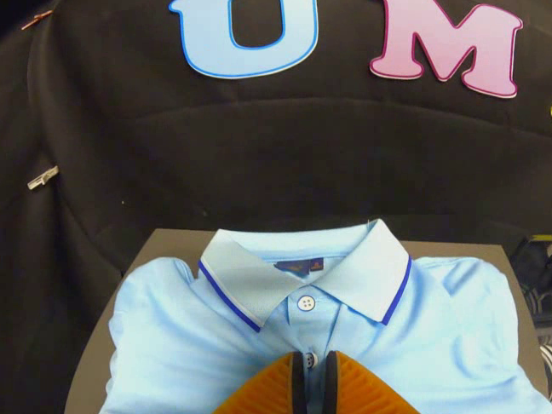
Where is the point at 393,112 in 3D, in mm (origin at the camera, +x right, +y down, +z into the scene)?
(248, -253, 552)

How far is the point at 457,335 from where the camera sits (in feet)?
0.413

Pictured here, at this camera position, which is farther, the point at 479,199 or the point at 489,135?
the point at 479,199

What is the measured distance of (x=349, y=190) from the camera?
696mm

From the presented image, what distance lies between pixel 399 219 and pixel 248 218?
0.426 m

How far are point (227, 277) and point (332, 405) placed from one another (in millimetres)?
128

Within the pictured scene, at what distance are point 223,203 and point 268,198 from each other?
0.424 feet

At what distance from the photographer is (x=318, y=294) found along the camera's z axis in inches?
6.65

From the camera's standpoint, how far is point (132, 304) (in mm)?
168

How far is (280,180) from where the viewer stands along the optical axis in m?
0.702

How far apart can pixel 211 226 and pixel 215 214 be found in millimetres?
54

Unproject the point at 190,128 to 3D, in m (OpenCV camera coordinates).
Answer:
(-0.209, -0.221, 0.630)

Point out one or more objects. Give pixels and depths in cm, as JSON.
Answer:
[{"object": "small table", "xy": [176, 242], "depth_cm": 27.1}, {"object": "folded light-blue polo shirt", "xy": [193, 346], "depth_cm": 14.5}]

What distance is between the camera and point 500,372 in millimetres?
96

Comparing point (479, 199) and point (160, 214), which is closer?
point (479, 199)

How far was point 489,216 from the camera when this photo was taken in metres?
0.672

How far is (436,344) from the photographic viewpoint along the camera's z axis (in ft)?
0.410

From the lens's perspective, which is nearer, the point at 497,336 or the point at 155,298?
the point at 497,336
